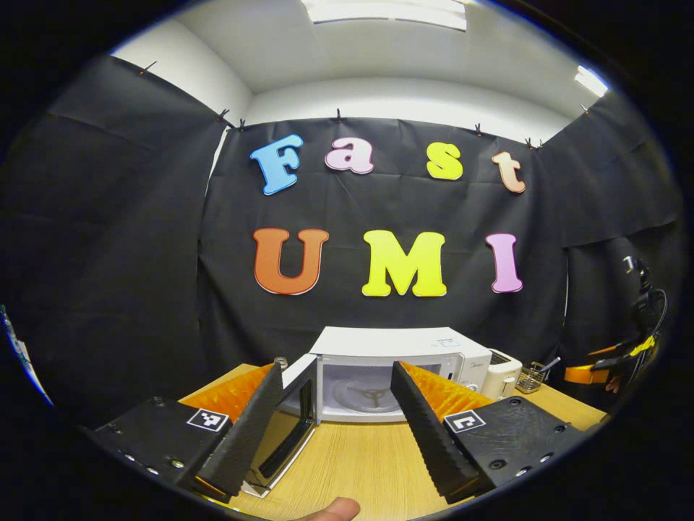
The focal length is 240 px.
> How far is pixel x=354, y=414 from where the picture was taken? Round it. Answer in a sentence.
It's about 44 cm away.
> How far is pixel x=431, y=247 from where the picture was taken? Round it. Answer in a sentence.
It's about 91 cm away.
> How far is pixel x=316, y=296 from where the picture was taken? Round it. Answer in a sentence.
It's about 87 cm away.
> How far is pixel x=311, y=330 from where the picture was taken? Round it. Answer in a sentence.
It's about 84 cm away.
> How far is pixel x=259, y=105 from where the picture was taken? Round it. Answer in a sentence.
It's about 125 cm away.
